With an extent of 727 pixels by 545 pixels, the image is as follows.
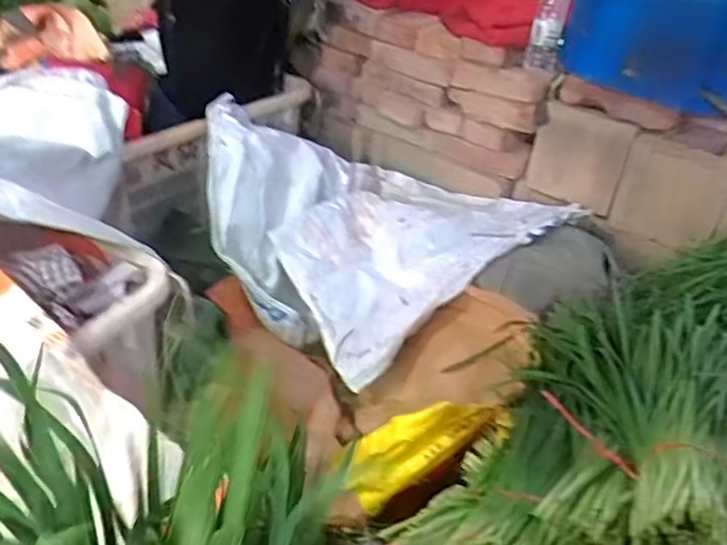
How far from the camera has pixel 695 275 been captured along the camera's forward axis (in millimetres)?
997

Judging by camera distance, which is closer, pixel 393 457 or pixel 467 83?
pixel 393 457

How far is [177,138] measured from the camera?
1.393 metres

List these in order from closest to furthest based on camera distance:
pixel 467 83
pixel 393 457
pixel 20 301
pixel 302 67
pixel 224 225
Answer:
pixel 20 301 < pixel 393 457 < pixel 224 225 < pixel 467 83 < pixel 302 67

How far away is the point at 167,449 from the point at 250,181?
678 millimetres

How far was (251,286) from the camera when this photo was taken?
1225 mm

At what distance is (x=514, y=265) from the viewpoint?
48.61 inches

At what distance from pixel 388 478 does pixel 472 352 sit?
1.032 ft

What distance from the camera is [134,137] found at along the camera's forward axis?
1.315 meters

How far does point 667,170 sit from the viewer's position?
4.189ft

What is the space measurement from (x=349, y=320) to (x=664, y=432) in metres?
0.654

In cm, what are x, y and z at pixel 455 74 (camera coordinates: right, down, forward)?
(21.7, -46.7, 154.9)

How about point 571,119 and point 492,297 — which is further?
point 571,119

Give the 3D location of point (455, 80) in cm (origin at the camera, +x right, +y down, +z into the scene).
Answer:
(21.7, -45.2, 154.6)

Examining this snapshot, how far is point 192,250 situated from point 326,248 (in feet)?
1.133

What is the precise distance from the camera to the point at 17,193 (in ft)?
2.622

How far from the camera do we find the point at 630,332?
79.4cm

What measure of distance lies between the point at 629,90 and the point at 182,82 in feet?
3.032

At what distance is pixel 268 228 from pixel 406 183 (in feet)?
1.542

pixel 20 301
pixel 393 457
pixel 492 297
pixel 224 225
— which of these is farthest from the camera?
pixel 224 225

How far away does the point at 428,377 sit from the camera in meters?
1.165

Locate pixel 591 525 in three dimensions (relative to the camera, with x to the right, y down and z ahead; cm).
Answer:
(19.6, 21.8, 56.6)

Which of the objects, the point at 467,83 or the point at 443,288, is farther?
the point at 467,83
